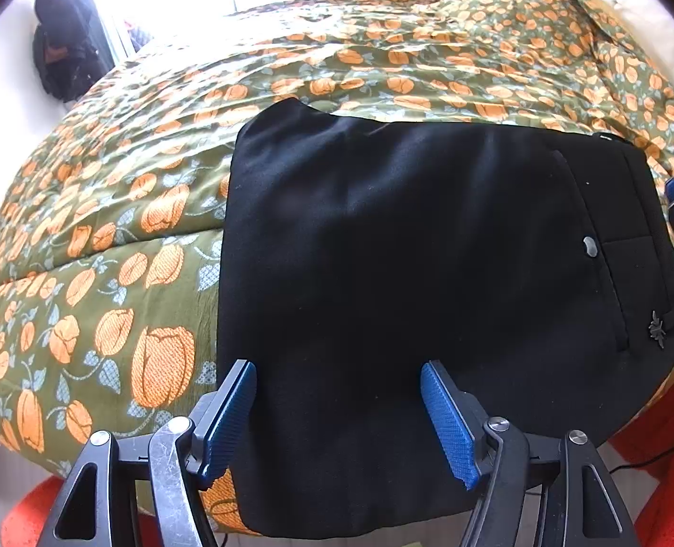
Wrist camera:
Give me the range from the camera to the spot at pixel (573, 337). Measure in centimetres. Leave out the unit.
11.6
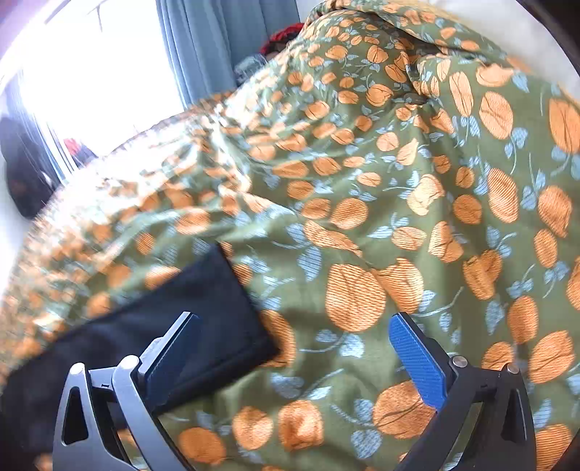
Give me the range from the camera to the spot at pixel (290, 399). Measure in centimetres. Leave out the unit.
10.8
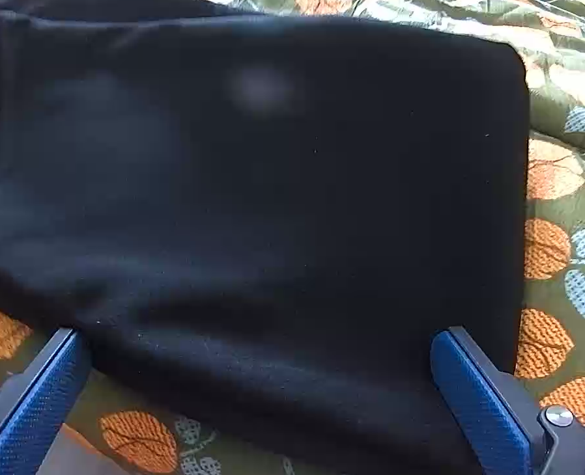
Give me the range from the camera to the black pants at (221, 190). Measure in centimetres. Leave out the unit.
13.1
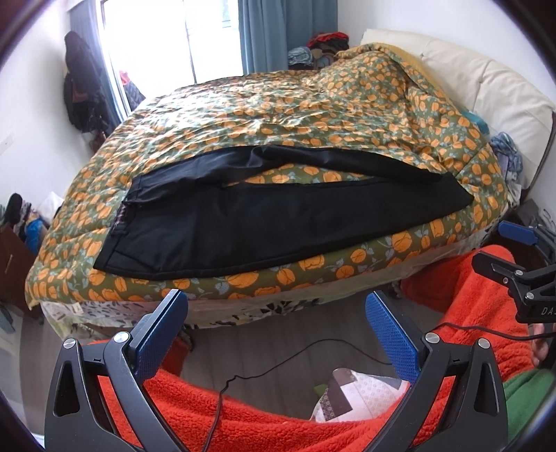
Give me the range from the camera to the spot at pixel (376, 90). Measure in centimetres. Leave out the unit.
85.5
